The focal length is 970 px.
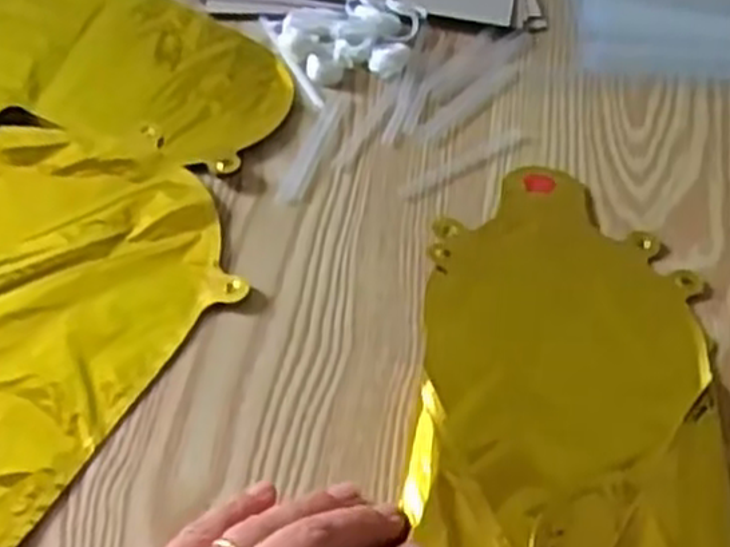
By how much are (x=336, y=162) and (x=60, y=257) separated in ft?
0.465

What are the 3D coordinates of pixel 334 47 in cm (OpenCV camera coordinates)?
(-1.7, -12.4, 53.2)

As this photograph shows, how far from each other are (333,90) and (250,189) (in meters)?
0.087

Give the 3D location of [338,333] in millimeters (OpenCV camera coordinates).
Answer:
(-11, 26, 417)

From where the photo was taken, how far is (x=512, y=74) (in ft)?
1.786

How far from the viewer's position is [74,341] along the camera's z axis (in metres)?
0.403

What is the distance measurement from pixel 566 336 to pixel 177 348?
0.166m

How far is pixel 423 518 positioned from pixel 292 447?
0.060 meters

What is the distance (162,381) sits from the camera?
39.3cm

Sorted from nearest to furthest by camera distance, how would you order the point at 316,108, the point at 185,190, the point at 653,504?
the point at 653,504 → the point at 185,190 → the point at 316,108

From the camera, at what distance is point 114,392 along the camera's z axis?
1.272ft

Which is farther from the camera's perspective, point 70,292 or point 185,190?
point 185,190

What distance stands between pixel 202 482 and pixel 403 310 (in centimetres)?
11.8

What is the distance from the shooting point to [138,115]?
0.497m

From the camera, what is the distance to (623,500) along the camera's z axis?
36.3cm

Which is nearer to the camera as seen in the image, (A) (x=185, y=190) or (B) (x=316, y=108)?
(A) (x=185, y=190)

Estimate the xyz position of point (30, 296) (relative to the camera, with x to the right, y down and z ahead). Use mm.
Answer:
(-145, 10, 418)

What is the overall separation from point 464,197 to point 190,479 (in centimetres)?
19.7

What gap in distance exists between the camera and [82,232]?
442 millimetres

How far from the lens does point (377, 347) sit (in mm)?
413

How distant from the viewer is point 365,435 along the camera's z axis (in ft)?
1.258

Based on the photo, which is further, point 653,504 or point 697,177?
point 697,177

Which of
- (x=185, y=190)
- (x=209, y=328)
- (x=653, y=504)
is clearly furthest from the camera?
(x=185, y=190)
